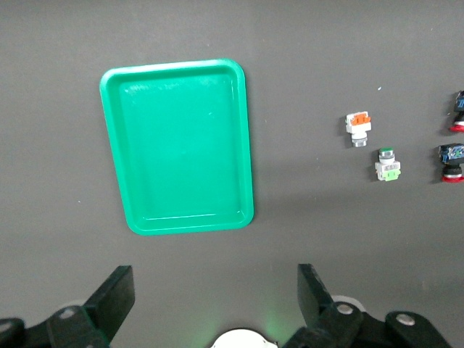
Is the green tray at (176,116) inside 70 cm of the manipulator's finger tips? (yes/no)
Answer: yes
